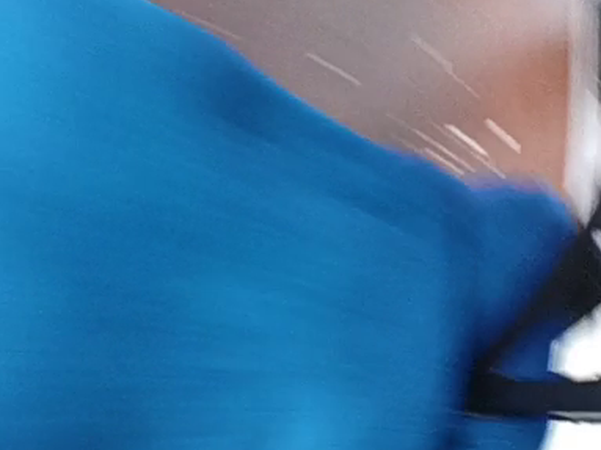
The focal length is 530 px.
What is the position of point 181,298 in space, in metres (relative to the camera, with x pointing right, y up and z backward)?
(-0.028, -0.017, -0.122)

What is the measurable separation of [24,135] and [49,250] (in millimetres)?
27

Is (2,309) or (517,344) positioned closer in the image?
(2,309)

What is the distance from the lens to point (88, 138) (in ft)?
0.388

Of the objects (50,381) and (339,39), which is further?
(339,39)

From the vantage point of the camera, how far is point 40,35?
11.3 centimetres

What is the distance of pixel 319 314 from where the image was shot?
0.456 ft

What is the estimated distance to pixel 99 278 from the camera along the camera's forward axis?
4.44 inches

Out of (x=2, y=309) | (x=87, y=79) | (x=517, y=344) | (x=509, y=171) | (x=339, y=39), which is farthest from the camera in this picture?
(x=509, y=171)

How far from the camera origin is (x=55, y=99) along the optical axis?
11.4 centimetres

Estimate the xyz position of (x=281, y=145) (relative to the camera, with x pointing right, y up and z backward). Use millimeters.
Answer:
(-5, 22, -146)

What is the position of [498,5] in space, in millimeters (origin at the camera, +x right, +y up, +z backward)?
(113, 129, -276)

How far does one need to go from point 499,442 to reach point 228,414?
88 mm

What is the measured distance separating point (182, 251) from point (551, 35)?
30.6 centimetres

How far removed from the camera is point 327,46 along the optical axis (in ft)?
0.590

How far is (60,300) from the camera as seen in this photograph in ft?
0.347

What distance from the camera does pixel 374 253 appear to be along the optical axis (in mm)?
152

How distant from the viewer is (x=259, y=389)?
124 mm

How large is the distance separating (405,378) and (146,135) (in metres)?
0.096

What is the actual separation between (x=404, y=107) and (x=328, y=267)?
0.083 m

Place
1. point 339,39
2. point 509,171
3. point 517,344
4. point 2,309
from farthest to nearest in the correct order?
point 509,171, point 339,39, point 517,344, point 2,309
